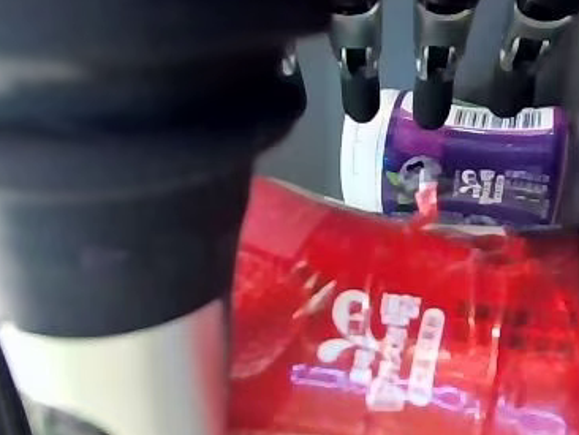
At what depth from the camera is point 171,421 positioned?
0.247 ft

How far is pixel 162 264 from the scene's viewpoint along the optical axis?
6.3cm

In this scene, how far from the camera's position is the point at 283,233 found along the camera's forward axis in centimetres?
11.0

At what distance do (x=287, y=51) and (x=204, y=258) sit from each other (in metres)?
0.029

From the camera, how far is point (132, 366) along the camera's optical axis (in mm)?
69

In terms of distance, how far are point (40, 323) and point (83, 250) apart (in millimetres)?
14

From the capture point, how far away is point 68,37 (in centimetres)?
4.7

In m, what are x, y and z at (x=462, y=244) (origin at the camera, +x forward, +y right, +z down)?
(0.104, 0.039, 0.006)

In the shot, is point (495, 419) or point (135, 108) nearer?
point (135, 108)

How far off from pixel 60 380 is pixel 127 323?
0.013m

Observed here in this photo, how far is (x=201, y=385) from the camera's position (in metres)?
0.076

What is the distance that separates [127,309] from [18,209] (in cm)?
1.8

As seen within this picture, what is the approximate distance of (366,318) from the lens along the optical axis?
3.93 inches

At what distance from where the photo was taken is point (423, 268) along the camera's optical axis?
0.102 m

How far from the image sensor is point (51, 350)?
6.8 cm

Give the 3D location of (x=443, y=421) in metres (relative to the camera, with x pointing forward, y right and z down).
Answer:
(0.095, 0.032, 0.042)

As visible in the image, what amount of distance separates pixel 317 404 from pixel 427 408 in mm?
23

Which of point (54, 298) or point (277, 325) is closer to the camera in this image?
point (54, 298)

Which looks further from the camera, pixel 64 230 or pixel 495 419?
pixel 495 419

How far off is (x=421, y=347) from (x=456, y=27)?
8.7 cm

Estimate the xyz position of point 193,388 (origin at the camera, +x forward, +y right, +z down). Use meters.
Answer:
(0.075, -0.014, 0.026)
